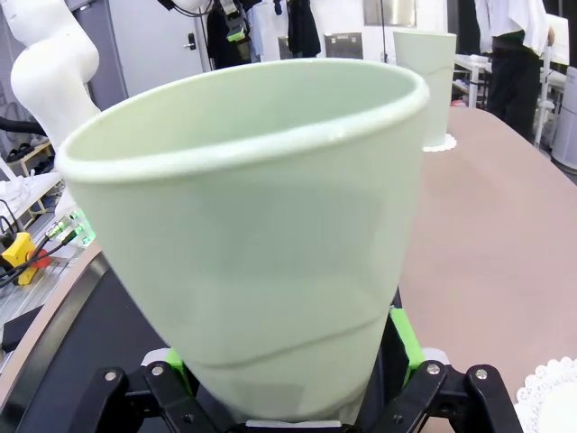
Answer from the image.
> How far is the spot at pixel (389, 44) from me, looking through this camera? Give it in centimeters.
318.3
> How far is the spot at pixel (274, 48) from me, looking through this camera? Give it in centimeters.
326.6
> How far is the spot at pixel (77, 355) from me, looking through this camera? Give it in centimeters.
19.0
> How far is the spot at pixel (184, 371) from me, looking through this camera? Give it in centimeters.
9.9
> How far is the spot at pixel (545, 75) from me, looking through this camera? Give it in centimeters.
174.1
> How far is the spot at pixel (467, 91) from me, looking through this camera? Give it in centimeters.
227.8
